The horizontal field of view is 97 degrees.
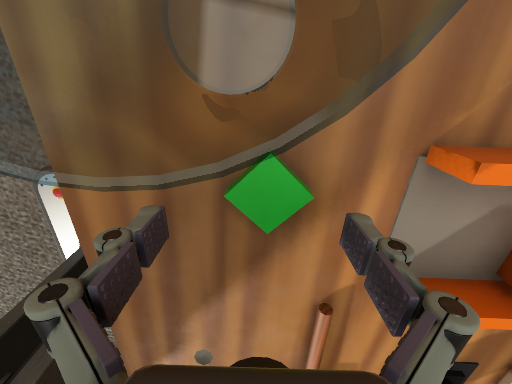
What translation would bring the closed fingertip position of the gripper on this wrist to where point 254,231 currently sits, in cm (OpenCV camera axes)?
(-0.1, 1.3, 4.8)

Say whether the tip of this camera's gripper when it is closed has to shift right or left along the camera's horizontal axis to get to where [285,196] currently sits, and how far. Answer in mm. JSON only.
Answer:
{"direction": "right", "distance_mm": 21}

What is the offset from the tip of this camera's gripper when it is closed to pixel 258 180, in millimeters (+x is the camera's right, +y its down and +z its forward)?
(2, -27, 13)

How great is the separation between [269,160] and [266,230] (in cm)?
5.4

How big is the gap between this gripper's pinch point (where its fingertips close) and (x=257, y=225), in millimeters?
46

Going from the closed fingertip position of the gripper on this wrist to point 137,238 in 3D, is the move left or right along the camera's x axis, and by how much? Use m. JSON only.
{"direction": "left", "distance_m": 0.057}

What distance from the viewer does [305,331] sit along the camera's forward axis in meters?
0.24

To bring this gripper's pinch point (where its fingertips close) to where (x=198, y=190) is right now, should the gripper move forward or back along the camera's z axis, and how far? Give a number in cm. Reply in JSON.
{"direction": "forward", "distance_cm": 3.2}

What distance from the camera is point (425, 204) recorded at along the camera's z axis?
0.561ft

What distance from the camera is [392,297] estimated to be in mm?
89

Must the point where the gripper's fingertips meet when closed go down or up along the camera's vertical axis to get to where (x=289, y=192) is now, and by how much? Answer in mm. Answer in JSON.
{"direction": "up", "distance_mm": 19}

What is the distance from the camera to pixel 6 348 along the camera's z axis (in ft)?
1.64

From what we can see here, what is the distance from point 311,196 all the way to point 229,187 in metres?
0.06

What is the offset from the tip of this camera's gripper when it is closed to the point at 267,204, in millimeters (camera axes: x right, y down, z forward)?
(9, -11, 21)

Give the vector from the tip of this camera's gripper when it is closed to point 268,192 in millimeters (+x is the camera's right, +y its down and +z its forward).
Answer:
(9, -19, 17)

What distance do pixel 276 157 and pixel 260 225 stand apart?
52 mm

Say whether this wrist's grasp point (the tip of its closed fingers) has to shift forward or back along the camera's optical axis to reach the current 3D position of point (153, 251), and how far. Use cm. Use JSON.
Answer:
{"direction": "back", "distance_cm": 1.8}

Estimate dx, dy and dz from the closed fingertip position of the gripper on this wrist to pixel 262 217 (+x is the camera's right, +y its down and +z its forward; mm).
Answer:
(5, -1, 25)

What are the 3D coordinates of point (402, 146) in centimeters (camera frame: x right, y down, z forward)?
(10.0, -3.1, 15.4)

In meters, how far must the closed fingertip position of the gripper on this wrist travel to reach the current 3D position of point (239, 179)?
0.04
